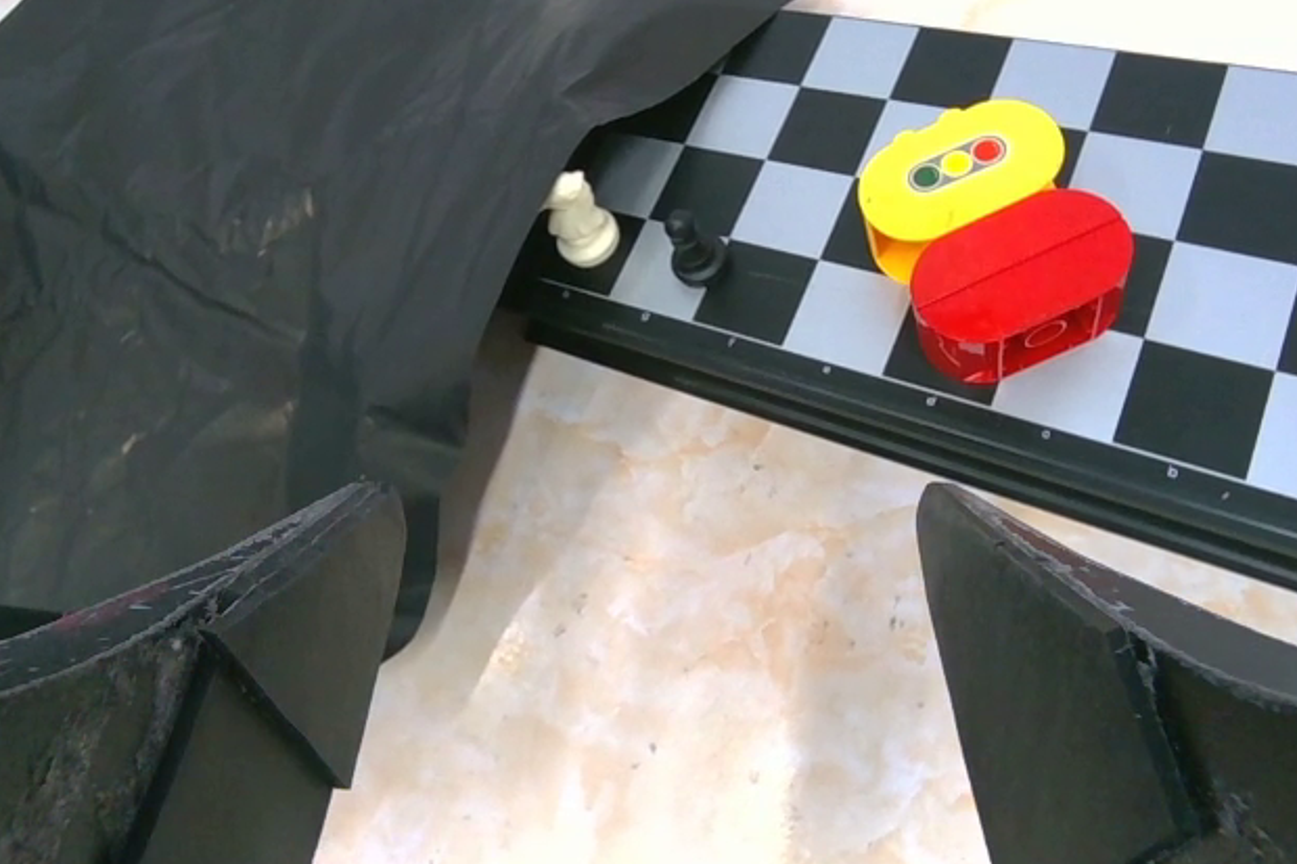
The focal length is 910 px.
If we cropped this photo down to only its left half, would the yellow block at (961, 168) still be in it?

no

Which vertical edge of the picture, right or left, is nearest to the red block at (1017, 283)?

right

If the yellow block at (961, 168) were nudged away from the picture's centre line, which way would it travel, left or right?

right

